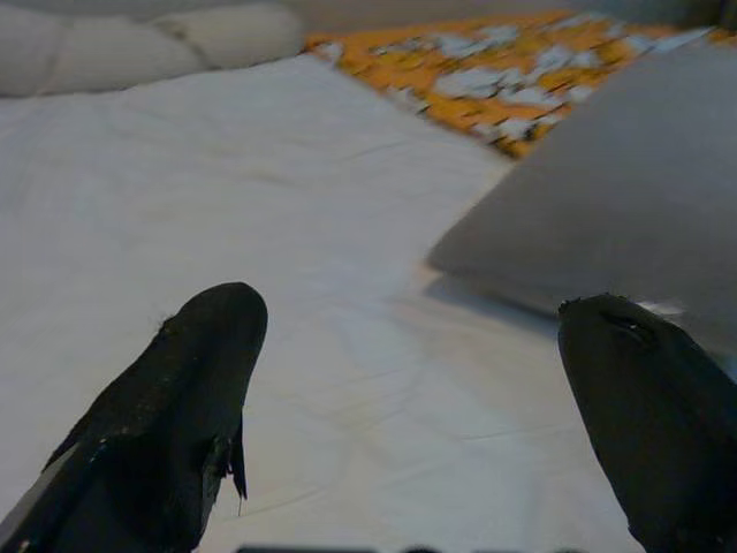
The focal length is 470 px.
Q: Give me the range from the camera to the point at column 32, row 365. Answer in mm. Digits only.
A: 344
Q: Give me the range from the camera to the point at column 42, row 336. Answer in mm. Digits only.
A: 369
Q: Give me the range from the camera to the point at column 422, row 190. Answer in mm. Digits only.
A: 559
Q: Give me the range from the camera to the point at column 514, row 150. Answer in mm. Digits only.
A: 616
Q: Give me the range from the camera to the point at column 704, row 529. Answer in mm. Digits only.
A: 62
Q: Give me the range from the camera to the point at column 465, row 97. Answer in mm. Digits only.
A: 789
